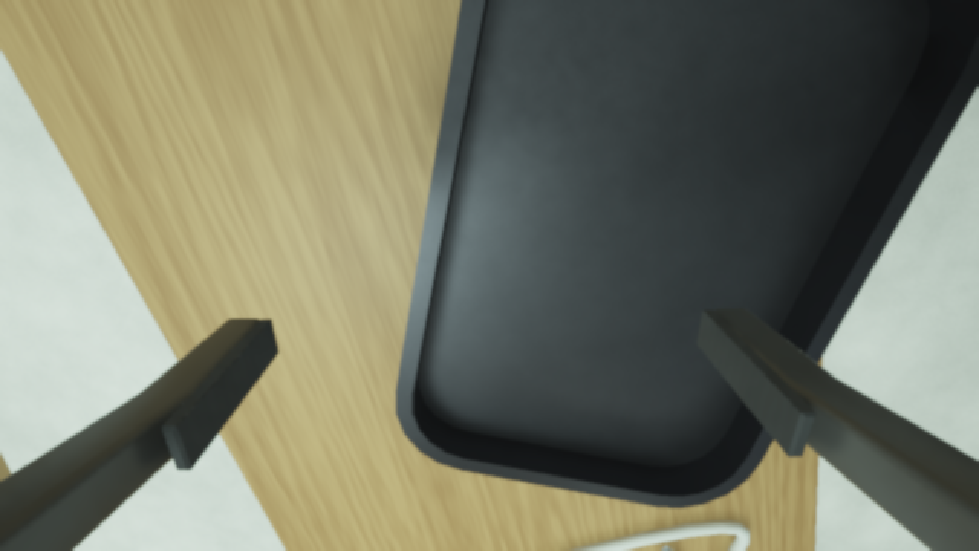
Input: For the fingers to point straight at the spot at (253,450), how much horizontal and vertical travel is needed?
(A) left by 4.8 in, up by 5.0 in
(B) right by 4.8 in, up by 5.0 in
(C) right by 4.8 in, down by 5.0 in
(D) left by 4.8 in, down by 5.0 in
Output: D
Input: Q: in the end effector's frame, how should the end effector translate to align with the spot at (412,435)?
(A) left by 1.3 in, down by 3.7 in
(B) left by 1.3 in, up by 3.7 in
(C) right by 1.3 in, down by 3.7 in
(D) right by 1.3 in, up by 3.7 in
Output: A
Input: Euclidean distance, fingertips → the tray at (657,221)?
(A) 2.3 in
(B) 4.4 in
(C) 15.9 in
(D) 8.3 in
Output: B
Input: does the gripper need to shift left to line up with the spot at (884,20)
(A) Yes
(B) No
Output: B
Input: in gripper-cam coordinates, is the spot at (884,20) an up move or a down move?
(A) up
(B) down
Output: A
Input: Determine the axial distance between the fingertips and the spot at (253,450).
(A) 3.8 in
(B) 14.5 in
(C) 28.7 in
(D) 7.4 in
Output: A
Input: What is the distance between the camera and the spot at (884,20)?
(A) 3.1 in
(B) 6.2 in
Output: B
